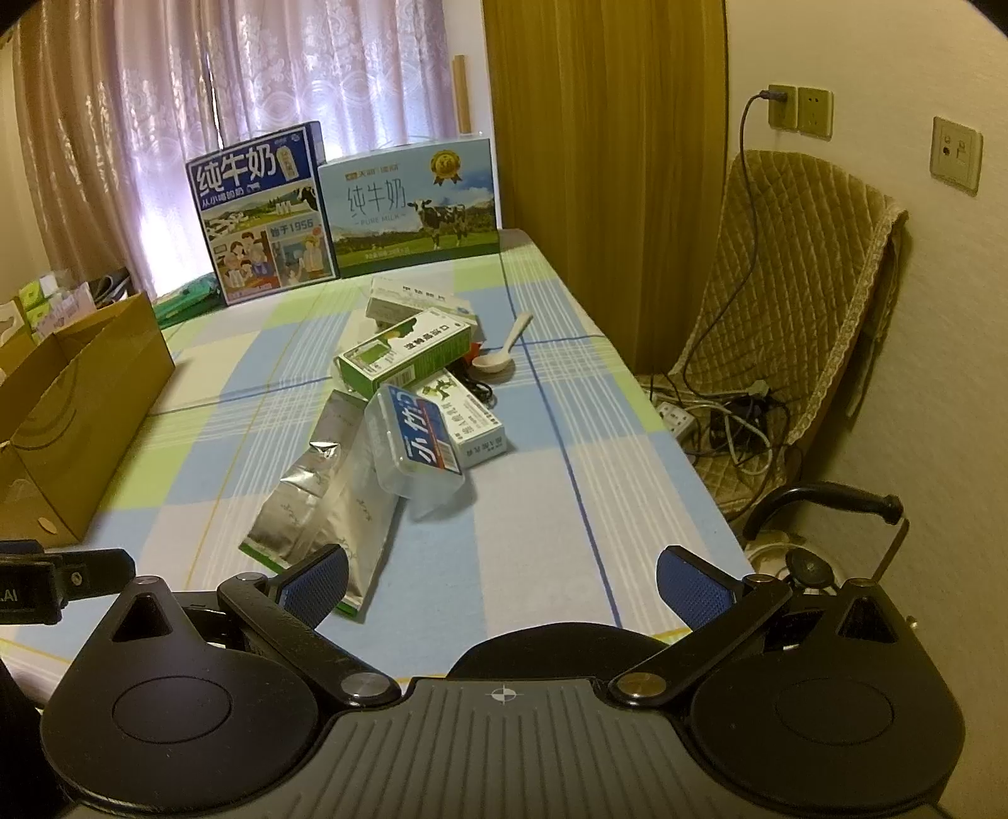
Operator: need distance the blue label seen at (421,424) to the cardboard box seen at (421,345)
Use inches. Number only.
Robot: 4.3
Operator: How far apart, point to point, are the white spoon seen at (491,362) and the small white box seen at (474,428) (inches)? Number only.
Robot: 5.0
